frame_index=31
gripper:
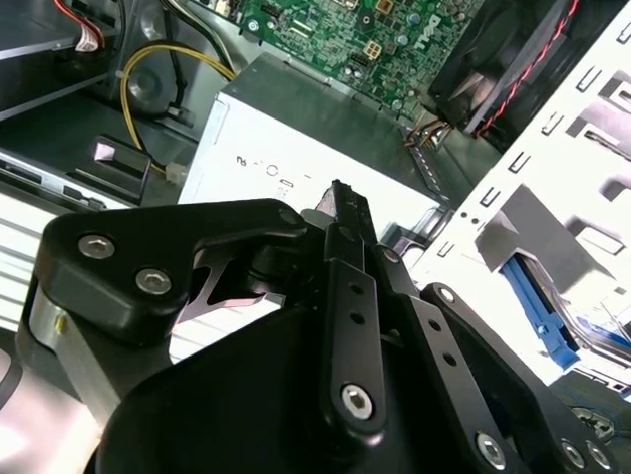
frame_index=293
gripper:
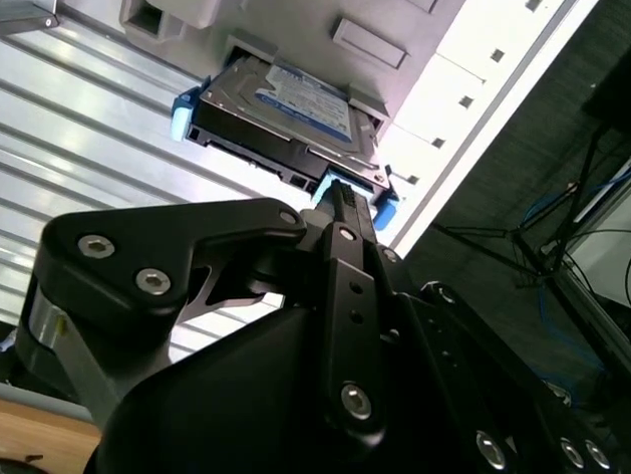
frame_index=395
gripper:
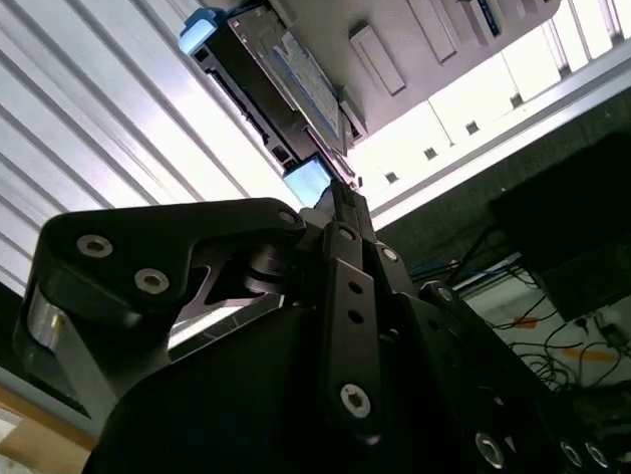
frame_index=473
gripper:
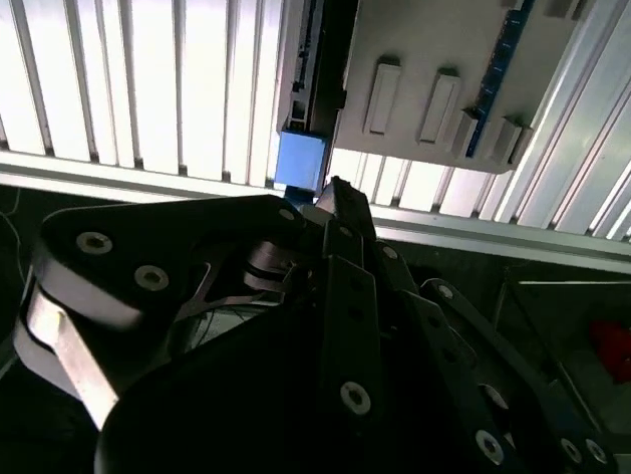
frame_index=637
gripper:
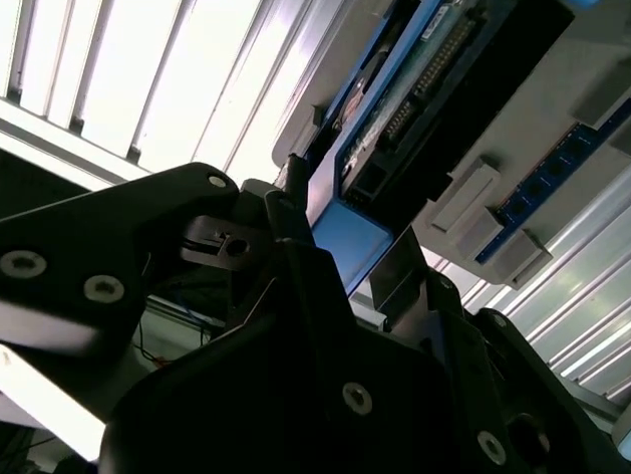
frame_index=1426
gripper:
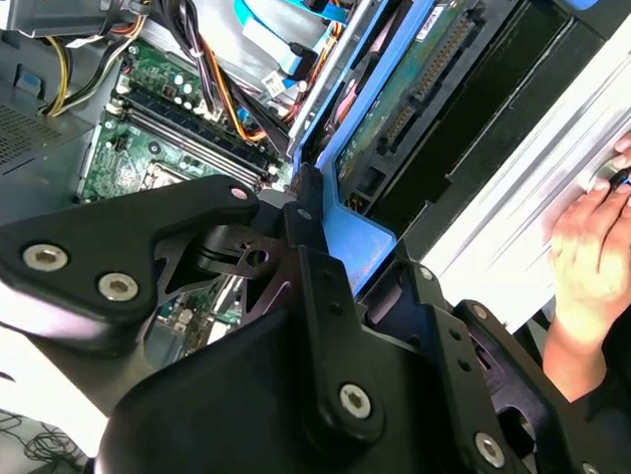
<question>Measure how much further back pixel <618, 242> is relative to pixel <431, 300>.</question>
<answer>Just about 0.246m.</answer>
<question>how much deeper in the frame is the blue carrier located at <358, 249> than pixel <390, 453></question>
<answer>Approximately 0.063m.</answer>
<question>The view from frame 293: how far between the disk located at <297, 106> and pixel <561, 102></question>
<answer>About 1.158m.</answer>
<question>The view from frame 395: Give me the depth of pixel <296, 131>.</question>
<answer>The depth is 0.184m.</answer>
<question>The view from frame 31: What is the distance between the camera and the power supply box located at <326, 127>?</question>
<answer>0.235m or so.</answer>
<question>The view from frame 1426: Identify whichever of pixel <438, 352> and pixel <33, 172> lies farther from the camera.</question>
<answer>The farther one is pixel <33, 172>.</answer>
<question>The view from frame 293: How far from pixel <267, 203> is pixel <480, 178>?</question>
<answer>Approximately 1.238m.</answer>
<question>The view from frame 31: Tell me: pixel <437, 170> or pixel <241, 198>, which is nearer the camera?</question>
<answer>Looks like pixel <241, 198>.</answer>
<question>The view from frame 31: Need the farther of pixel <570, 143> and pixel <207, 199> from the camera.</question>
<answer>It would be pixel <570, 143>.</answer>
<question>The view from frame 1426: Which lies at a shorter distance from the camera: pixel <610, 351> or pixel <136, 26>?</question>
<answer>Pixel <136, 26> is closer.</answer>
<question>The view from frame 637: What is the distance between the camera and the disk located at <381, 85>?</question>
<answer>About 0.131m from the camera.</answer>
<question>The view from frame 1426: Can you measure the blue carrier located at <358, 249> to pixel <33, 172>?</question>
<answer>0.295m</answer>
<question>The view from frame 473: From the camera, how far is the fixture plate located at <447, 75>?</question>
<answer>The camera is 0.293m from the fixture plate located at <447, 75>.</answer>
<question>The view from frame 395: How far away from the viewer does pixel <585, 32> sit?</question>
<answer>Depth: 0.294m.</answer>
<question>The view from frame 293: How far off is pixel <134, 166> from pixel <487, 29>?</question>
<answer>approx 0.315m</answer>
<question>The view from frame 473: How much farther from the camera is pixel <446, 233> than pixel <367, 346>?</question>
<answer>Close to 0.314m.</answer>
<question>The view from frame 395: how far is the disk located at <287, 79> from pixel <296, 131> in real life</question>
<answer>Roughly 0.027m.</answer>
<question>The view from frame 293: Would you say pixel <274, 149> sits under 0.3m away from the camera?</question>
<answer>Yes</answer>
